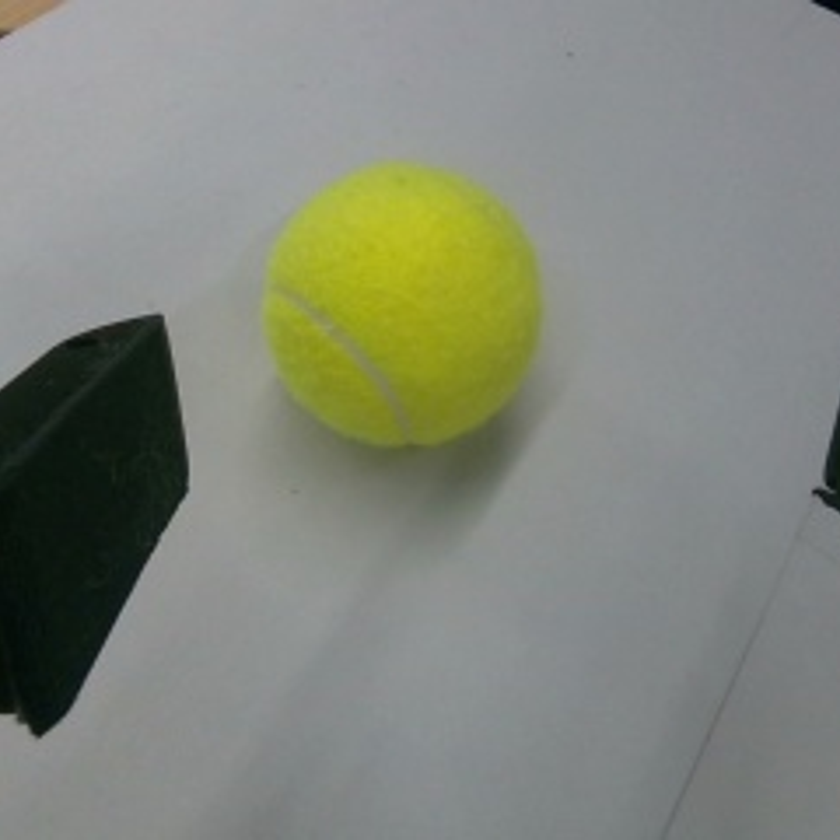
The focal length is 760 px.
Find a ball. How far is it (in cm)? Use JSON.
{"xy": [400, 302], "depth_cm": 15.4}
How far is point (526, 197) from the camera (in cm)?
25.7
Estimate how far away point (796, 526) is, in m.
0.209
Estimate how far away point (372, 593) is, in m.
0.184
